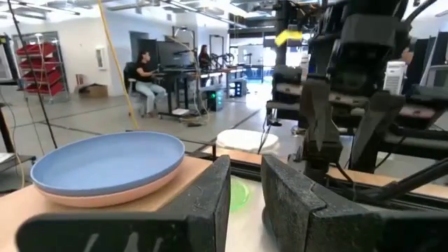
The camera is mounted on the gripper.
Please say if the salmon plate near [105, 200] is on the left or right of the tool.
Left.
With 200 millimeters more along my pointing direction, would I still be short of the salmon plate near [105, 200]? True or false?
False.
